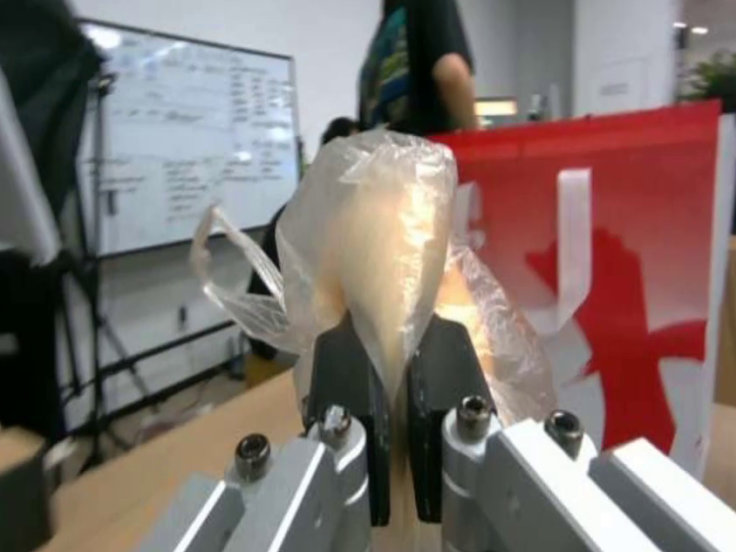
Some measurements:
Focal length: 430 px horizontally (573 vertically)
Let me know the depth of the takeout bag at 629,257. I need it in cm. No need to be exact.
It's roughly 37 centimetres from the lens.
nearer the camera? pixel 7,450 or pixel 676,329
Pixel 676,329, by the look of it.
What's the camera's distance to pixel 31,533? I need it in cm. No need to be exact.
Approximately 41 centimetres.
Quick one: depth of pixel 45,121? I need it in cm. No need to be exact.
93 centimetres.
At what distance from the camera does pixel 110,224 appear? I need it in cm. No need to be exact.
It's roughly 212 centimetres from the lens.
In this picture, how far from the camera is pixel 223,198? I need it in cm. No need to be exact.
Roughly 262 centimetres.
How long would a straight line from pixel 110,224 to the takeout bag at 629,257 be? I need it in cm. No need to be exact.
About 235 centimetres.
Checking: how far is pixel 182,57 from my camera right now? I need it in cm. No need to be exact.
Approximately 237 centimetres.
